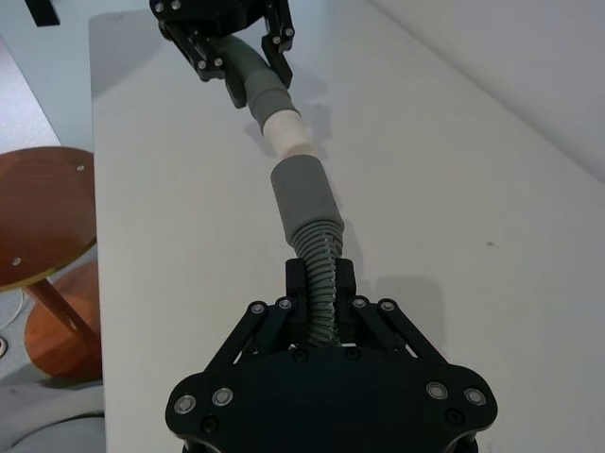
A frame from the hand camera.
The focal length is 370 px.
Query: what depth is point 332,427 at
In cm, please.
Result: 9.5 cm
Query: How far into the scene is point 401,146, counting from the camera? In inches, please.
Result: 16.9 in
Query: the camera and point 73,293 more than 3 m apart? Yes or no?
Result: no
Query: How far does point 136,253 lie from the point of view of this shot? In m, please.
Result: 0.325 m
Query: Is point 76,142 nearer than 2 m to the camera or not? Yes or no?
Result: yes
